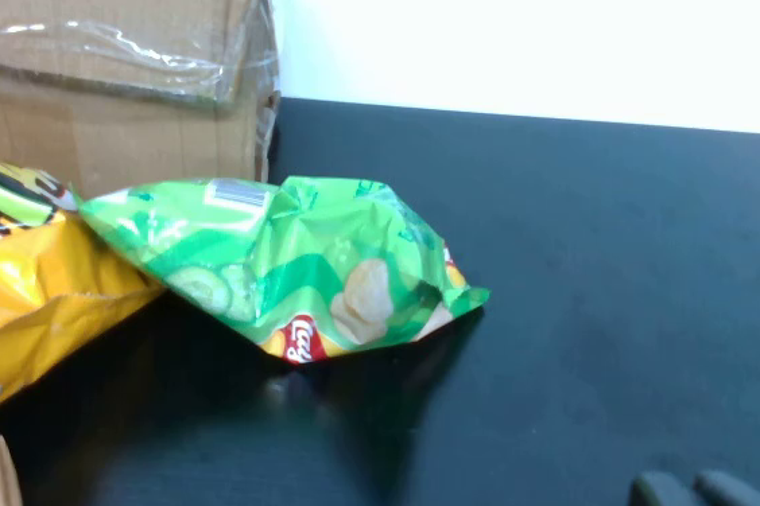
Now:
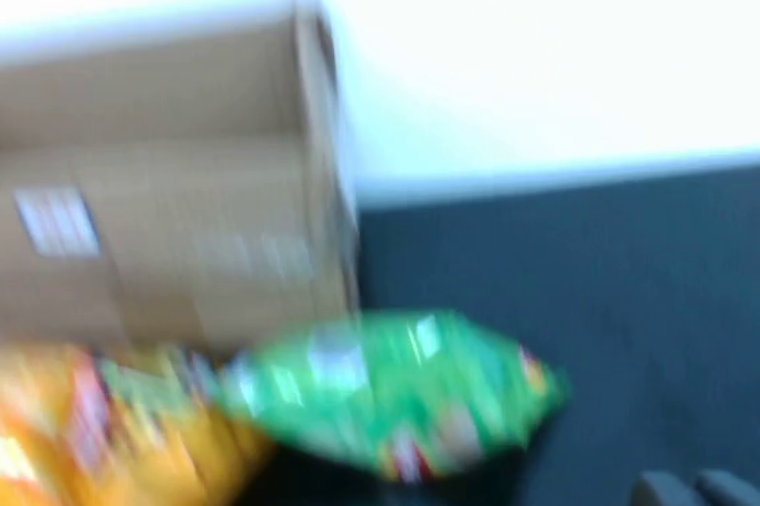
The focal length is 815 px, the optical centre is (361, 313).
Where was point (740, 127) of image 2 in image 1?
[677, 91]
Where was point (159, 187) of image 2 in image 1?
out of view
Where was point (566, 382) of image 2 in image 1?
[483, 289]
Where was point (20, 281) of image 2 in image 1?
out of view
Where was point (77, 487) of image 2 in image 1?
out of view
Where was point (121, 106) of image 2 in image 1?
out of view
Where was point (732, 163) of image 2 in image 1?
[665, 126]
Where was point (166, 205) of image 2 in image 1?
out of view
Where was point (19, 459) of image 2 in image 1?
out of view
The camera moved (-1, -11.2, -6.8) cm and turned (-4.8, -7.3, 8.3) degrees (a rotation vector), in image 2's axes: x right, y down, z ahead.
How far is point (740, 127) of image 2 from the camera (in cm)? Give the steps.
Match in image 1: (677, 91)
Lens distortion: small
Without the rotation = (677, 91) rotated by (4.8, 7.3, -8.3) degrees = (770, -56)
Parallax in y = -56 - 127 = -183 px
Pixels from centre = -56 - 313 = -369 px
Depth = (focal length * move down - pixels from centre * move ahead) / parallax = (815 * (-11.2) - (-369) * (-6.8)) / (-183) = (-9128 - 2509.2) / (-183) = -11637.2 / (-183) = 63.6 cm
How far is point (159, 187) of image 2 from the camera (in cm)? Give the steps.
Match in image 1: out of view, so can't triangulate
Depth by eye: about 42.5 cm
